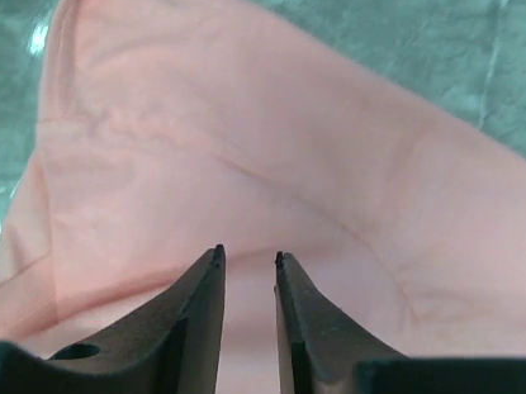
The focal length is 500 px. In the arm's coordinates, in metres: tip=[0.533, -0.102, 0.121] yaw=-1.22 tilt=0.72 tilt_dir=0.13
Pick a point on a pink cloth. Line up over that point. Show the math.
Pink cloth: at (202, 123)
Spot straight below the gripper: (220, 199)
Error right in the image ≈ -0.008 m
Error up in the image ≈ 0.038 m
Image right, in the arm's axes = (cos(yaw), sin(yaw)) = (cos(-1.22), sin(-1.22)) = (0.344, -0.939)
Image up, in the arm's axes = (-sin(yaw), cos(yaw)) = (0.939, 0.344)
Move = error right × image right + error up × image up = -0.008 × (0.344, -0.939) + 0.038 × (0.939, 0.344) = (0.033, 0.021) m
Target = tip + move = (0.533, -0.102) + (0.033, 0.021) = (0.566, -0.081) m
Distance to move = √(0.033² + 0.021²) = 0.039 m
Lined up before moving (within 0.02 m)? 0.039 ≥ 0.02, so no
